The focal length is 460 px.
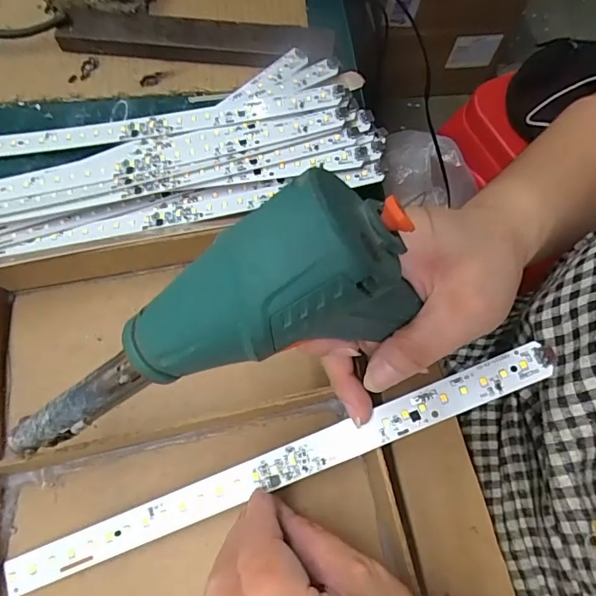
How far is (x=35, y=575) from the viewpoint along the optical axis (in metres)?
0.232

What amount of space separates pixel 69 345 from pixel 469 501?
0.244 m

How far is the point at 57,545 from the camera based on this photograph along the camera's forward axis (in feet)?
0.772

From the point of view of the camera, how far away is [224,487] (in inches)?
9.19

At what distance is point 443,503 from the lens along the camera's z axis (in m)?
0.250

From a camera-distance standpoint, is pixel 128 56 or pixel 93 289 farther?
pixel 128 56

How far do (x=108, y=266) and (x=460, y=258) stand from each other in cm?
21.3

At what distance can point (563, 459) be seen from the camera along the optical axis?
0.728 feet

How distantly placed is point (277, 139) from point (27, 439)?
21.9 cm

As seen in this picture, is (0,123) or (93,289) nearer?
(93,289)

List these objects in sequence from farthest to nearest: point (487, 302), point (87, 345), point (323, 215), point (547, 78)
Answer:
1. point (547, 78)
2. point (87, 345)
3. point (487, 302)
4. point (323, 215)

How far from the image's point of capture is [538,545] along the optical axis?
26.4 centimetres

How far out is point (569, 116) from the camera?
13.15 inches

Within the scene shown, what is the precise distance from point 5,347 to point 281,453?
179 millimetres

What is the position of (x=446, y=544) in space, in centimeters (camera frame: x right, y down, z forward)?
(7.7, 12.8, 24.4)

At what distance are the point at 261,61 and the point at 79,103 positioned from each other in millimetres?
142

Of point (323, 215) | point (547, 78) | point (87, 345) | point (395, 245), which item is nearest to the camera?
point (323, 215)

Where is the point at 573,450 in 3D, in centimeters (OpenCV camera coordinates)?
(12.8, 7.1, 21.8)

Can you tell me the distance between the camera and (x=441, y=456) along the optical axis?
25.4 centimetres

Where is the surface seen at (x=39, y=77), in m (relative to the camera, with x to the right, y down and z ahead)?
(-0.199, -0.170, 0.350)

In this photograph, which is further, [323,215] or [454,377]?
[454,377]

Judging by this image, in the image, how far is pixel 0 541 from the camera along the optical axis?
0.238 meters

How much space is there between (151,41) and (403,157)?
0.402 meters
